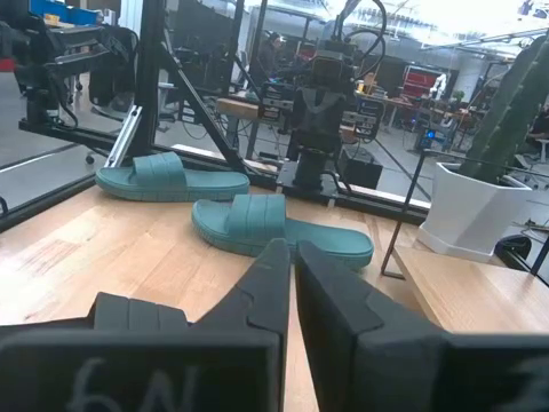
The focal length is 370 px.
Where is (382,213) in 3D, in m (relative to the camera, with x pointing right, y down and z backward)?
(0.212, 0.015, -0.752)

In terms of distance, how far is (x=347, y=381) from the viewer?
0.067 meters

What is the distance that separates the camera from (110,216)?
0.509 meters

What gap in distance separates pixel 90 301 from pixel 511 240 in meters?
0.682

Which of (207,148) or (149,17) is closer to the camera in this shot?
(149,17)

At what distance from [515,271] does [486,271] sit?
55 mm

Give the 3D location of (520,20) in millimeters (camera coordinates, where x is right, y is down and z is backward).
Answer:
(2430, -1836, -3798)

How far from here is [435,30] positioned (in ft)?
12.826

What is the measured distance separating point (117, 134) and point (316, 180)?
0.441 m

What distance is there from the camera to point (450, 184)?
0.613 meters

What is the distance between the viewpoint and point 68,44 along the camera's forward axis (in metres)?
0.735

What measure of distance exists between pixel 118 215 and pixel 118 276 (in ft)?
0.493

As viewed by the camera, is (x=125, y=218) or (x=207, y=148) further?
(x=207, y=148)

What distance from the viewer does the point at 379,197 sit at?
31.74 inches

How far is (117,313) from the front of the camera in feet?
0.844

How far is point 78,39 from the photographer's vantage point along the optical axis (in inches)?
29.06

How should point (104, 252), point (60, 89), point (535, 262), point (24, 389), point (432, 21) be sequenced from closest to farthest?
point (24, 389) < point (104, 252) < point (535, 262) < point (60, 89) < point (432, 21)

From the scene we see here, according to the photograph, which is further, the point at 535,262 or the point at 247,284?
the point at 535,262

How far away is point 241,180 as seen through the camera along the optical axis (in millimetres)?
661

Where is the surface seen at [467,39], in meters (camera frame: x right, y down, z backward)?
(1.973, -1.707, -3.921)

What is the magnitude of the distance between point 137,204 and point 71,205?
9.2 cm

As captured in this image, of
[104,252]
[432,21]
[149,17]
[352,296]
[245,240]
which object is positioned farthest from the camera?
[432,21]

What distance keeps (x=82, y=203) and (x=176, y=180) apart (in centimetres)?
14.1
